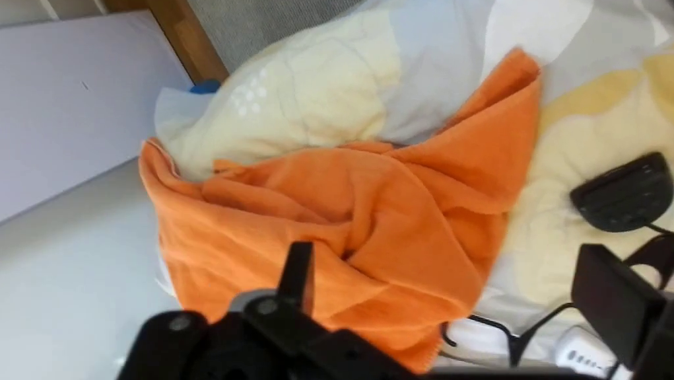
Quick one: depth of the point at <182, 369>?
The point at <182, 369> sits about 0.092 m away.

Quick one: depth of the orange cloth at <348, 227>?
The orange cloth at <348, 227> sits about 0.503 m away.

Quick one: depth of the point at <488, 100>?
The point at <488, 100> sits about 0.527 m away.

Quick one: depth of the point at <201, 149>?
The point at <201, 149> sits about 0.652 m away.

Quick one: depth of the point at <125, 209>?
The point at <125, 209> sits about 1.091 m away.

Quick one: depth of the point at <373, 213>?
The point at <373, 213> sits about 0.524 m away.

